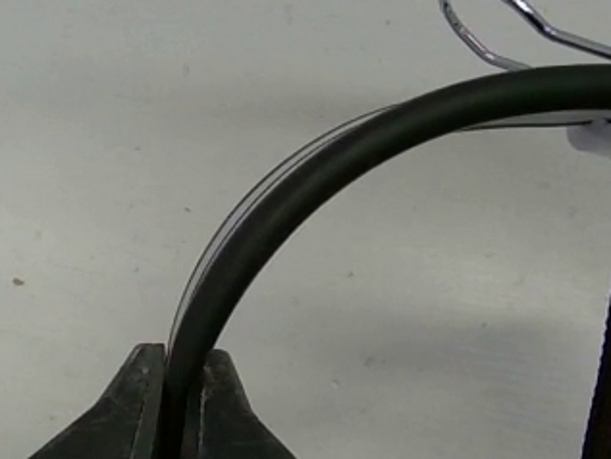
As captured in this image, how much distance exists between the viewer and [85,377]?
39.8 centimetres

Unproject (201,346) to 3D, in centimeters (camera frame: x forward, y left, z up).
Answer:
(11.9, 1.7, -1.9)

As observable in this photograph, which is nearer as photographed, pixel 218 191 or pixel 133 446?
pixel 133 446

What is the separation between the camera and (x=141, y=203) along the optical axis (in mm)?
417

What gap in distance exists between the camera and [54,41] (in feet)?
1.47

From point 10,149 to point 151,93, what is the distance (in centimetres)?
9.1

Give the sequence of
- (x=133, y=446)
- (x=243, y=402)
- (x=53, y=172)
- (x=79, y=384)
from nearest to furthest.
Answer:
(x=133, y=446), (x=243, y=402), (x=79, y=384), (x=53, y=172)

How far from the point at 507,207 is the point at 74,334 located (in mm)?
237

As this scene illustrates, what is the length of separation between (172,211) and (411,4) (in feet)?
0.56

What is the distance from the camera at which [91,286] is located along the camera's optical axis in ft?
1.34

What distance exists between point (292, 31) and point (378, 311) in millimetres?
162

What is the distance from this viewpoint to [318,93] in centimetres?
41.9

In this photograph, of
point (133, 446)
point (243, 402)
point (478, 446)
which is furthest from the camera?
point (478, 446)

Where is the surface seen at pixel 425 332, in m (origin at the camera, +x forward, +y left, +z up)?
(0.382, -0.058, -0.052)

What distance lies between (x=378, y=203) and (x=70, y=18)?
21.7 cm

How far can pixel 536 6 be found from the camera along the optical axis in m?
0.41

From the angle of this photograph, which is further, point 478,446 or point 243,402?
point 478,446

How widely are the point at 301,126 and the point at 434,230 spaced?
9.0 centimetres

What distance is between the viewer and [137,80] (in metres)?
0.43

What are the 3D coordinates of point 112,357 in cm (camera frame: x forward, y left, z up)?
(39.8, 10.4, -7.0)

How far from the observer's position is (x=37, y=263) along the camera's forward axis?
0.42 m

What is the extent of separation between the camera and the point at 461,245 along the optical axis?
39.0 cm

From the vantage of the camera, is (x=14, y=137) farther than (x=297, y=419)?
Yes
